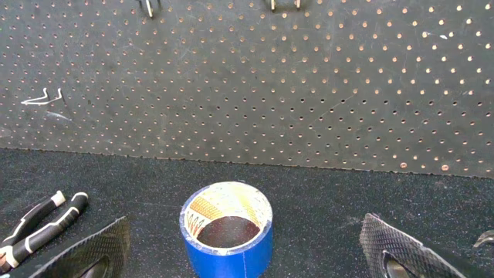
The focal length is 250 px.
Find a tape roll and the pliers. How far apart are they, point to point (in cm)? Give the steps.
Tape roll: at (230, 201), depth ≈ 29.1 cm
Pliers: at (21, 243), depth ≈ 27.1 cm
Offset across the image ≈ 22.8 cm
Depth offset = 29.1 − 27.1 = 2.0 cm
Total distance = √(offset across the image² + depth offset²) = √(22.8² + 2.0²) = 22.9 cm
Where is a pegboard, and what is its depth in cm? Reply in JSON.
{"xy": [342, 83], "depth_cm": 31.2}
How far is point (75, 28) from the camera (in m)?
0.35
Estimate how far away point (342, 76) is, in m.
0.31
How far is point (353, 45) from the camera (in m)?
0.29
